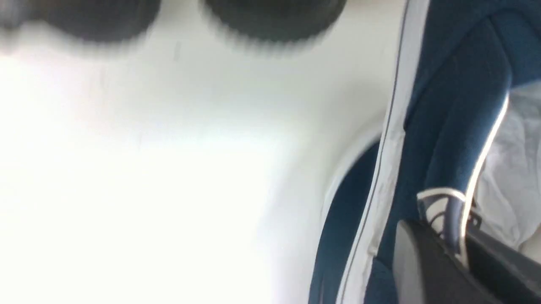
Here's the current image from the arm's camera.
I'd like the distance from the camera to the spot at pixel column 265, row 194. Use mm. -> approx. 324 mm
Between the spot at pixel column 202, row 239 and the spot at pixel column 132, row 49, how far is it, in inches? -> approx. 6.7 in
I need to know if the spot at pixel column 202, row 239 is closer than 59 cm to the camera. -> yes
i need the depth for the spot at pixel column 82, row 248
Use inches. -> approx. 13.1 in
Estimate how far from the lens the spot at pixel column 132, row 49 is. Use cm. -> approx. 32.2 cm
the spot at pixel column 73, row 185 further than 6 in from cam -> yes
